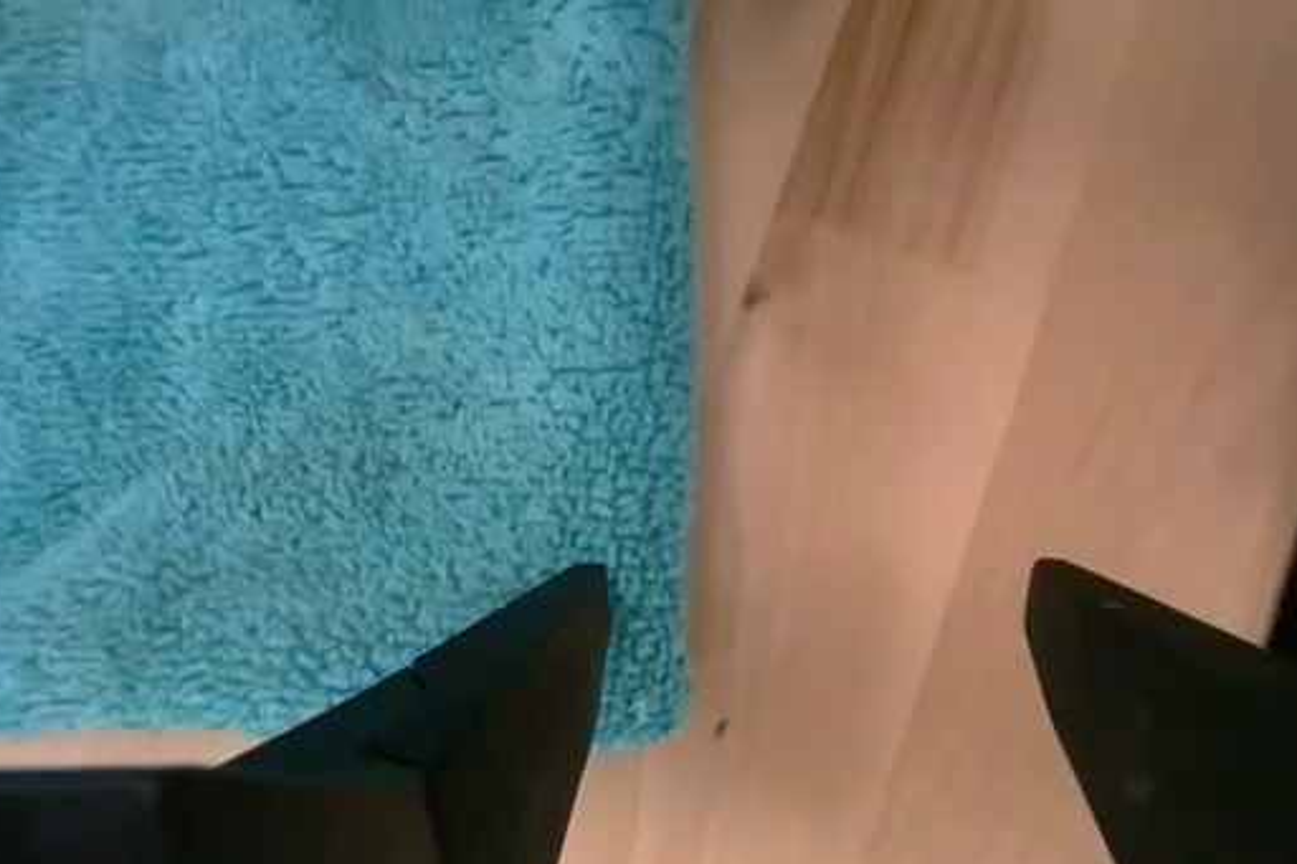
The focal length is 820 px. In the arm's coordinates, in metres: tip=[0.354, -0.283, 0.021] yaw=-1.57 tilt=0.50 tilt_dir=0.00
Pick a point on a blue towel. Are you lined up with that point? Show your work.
Blue towel: pixel (310, 279)
Going straight down, the gripper lands at: (802, 603)
Gap right in the image: about -0.077 m
Gap up in the image: about 0.051 m
Image right, in the arm's axes = (cos(yaw), sin(yaw)) = (cos(-1.57), sin(-1.57)) = (0.001, -1.000)
Image up, in the arm's axes = (-sin(yaw), cos(yaw)) = (1.000, 0.001)
Move = gap right * image right + gap up * image up = -0.077 * (0.001, -1.000) + 0.051 * (1.000, 0.001) = (0.051, 0.077) m
Target = tip + move = (0.354, -0.283) + (0.051, 0.077) = (0.405, -0.206) m
Distance to move = sqrt(0.051^2 + 0.077^2) = 0.092 m
Lined up (within 0.02 m)? 0.092 >= 0.02, so no
